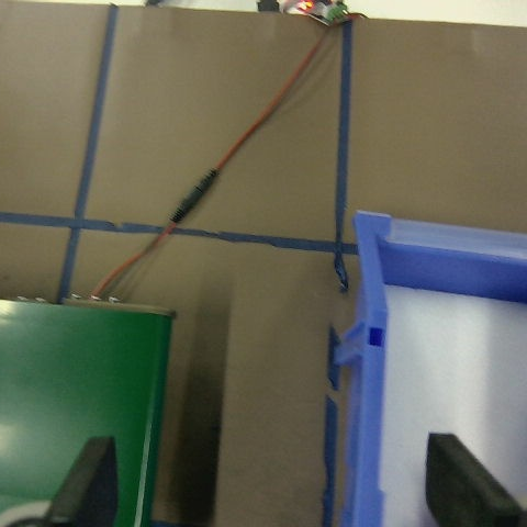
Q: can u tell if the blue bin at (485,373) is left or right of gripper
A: right
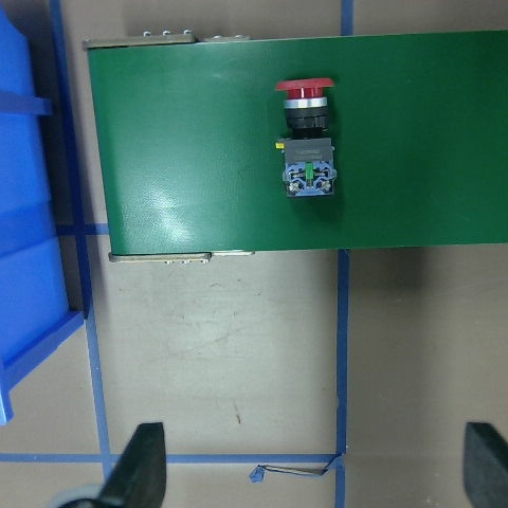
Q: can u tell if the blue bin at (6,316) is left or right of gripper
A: left
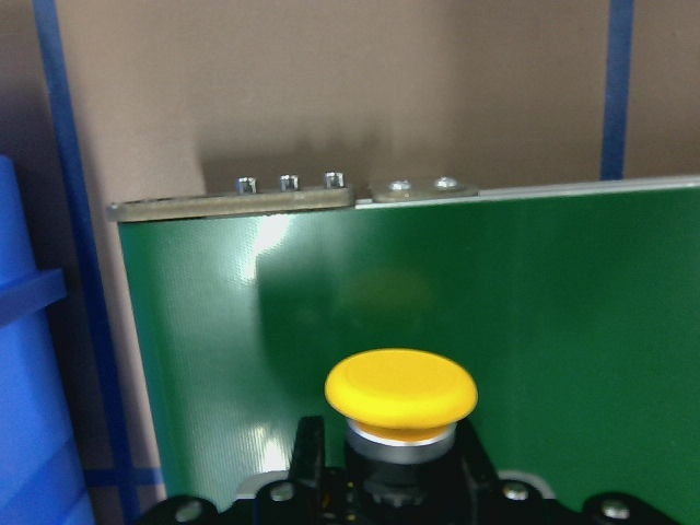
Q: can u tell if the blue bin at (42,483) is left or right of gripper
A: left
